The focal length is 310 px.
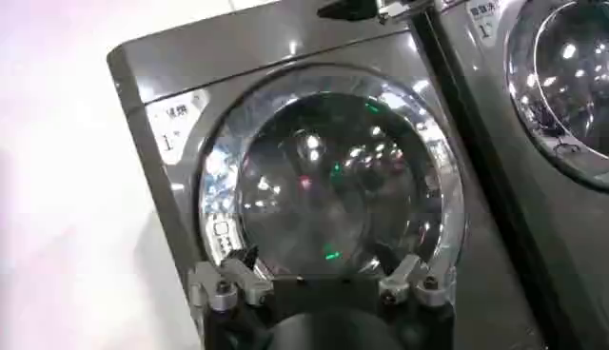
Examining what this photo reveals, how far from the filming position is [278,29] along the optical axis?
0.655 m

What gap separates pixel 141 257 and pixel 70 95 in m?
0.740

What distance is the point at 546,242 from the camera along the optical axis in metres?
0.695

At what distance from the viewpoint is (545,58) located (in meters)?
0.781

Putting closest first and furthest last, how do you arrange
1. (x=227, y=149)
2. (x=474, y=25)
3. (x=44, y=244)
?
(x=227, y=149) < (x=474, y=25) < (x=44, y=244)

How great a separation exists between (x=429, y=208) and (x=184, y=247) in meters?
0.478

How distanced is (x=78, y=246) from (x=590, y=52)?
1.777 metres

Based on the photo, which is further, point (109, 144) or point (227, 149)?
point (109, 144)

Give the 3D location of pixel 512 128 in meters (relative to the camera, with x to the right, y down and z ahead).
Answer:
(0.487, -0.108, 0.723)

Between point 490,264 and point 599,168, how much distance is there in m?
0.346

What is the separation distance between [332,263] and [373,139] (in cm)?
27.1

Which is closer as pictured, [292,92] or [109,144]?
[292,92]

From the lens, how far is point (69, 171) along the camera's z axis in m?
1.257

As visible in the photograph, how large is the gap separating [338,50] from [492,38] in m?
0.393

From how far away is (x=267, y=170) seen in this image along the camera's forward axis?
62.1cm

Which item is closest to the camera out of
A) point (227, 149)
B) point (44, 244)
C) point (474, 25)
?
point (227, 149)

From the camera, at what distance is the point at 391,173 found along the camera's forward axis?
25.84 inches

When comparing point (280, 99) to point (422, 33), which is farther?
point (422, 33)

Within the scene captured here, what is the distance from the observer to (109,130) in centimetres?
131.0

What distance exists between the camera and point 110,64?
0.604 m

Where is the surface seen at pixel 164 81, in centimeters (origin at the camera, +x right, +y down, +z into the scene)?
(-26.4, -18.0, 59.6)

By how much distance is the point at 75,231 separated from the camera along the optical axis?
1.224m

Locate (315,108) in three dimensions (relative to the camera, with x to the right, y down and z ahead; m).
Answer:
(0.027, -0.136, 0.643)
